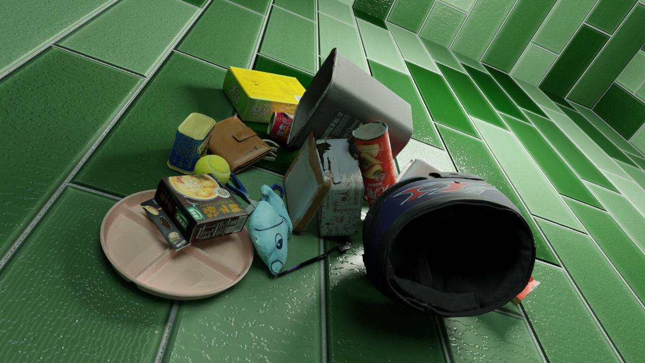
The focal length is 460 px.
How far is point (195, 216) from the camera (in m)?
0.712
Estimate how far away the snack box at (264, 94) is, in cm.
121.0
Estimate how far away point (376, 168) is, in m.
0.908
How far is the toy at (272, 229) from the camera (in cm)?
78.8
